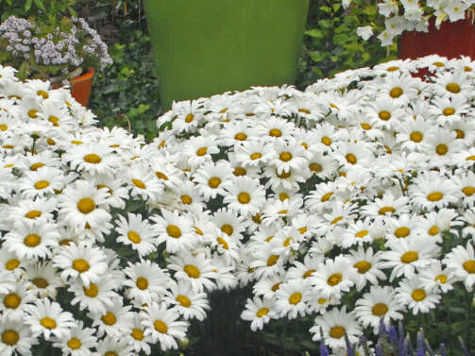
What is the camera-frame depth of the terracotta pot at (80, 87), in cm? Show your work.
Edges: (90, 69), (83, 106)
Real size parallel to the image plane ≈ 21.9 cm
Size in the image = √((90 − 83)² + (106 − 69)²) = 38 px
Focal length ≈ 800 px
Depth = focal length × real size / size in the image = 800 × 21.9 / 38 = 461.1 cm
